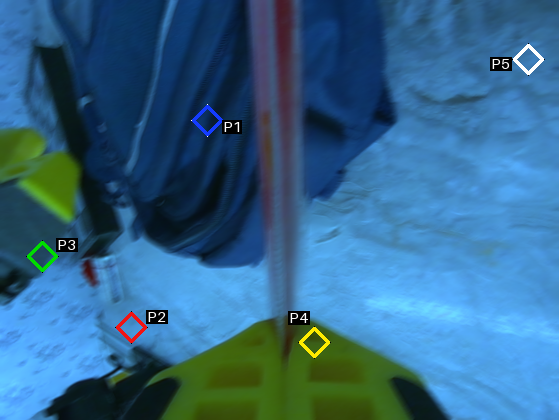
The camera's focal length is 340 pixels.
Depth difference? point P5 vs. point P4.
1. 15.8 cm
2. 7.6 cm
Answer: 2
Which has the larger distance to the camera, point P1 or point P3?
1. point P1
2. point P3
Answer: 1
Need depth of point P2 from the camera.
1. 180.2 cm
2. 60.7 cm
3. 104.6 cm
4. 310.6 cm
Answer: 2
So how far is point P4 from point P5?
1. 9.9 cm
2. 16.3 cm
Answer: 2
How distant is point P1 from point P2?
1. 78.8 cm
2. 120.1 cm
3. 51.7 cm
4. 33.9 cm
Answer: 3
